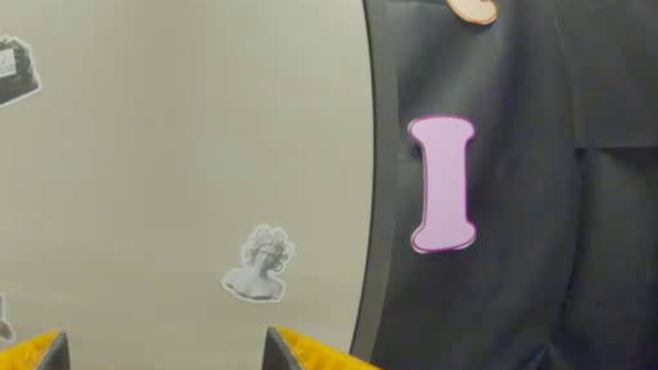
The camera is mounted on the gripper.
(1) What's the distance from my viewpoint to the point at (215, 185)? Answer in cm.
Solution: ~22.2 centimeters
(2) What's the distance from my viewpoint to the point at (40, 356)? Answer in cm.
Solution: ~10.0 centimeters
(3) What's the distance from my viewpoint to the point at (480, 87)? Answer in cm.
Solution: ~89.2 centimeters
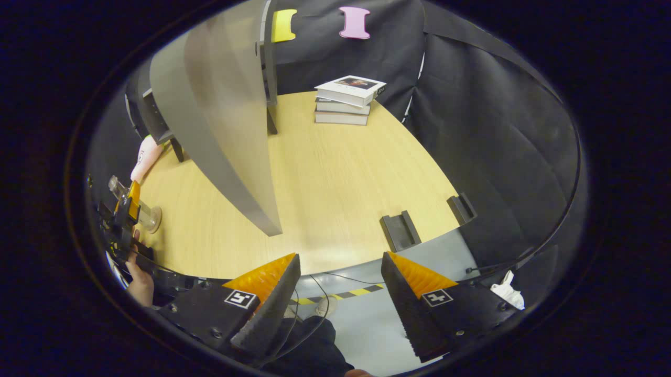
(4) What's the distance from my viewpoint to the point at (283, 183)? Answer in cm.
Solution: ~34.4 centimeters
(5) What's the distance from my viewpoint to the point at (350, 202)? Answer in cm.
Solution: ~32.3 centimeters
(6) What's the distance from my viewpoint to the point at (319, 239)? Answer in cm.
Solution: ~27.9 centimeters
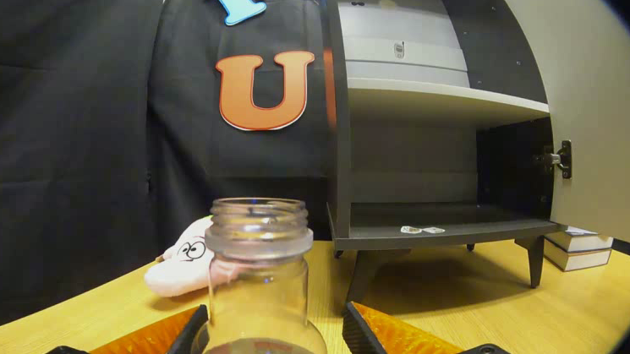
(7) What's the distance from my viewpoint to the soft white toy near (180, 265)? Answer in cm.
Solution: ~33.5 centimeters
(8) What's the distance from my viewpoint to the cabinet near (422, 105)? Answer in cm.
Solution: ~34.3 centimeters
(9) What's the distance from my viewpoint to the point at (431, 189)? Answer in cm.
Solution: ~54.9 centimeters
